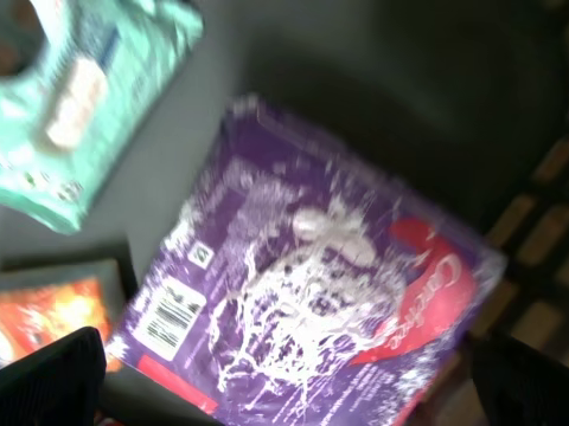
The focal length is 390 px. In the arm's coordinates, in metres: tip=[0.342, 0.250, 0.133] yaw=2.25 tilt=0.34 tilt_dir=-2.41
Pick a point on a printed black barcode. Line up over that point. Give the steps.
Printed black barcode: at (177, 303)
Spot straight below the gripper: (286, 289)
Offset right in the image ~ -0.043 m
Offset up in the image ~ -0.009 m
Image right, in the arm's axes = (cos(yaw), sin(yaw)) = (cos(2.25), sin(2.25)) = (-0.628, 0.778)
Image up, in the arm's axes = (-sin(yaw), cos(yaw)) = (-0.778, -0.628)
Move = offset right * image right + offset up * image up = -0.043 * (-0.628, 0.778) + (-0.009) * (-0.778, -0.628) = (0.034, -0.028) m
New position = tip + move = (0.342, 0.250) + (0.034, -0.028) = (0.376, 0.222) m
Distance to move = sqrt(0.034**2 + (-0.028)**2) = 0.044 m
Lined up to begin with (within 0.02 m)? 0.044 >= 0.02, so no
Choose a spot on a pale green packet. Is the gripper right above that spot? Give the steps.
Pale green packet: at (20, 135)
Spot straight below the gripper: (286, 289)
Offset right in the image ~ -0.111 m
Offset up in the image ~ 0.057 m
Image right, in the arm's axes = (cos(yaw), sin(yaw)) = (cos(2.25), sin(2.25)) = (-0.628, 0.778)
Image up, in the arm's axes = (-sin(yaw), cos(yaw)) = (-0.778, -0.628)
Move = offset right * image right + offset up * image up = -0.111 * (-0.628, 0.778) + 0.057 * (-0.778, -0.628) = (0.025, -0.122) m
New position = tip + move = (0.342, 0.250) + (0.025, -0.122) = (0.367, 0.128) m
Distance to move = sqrt(0.025**2 + (-0.122)**2) = 0.125 m
Lined up (within 0.02 m)? 0.125 >= 0.02, so no
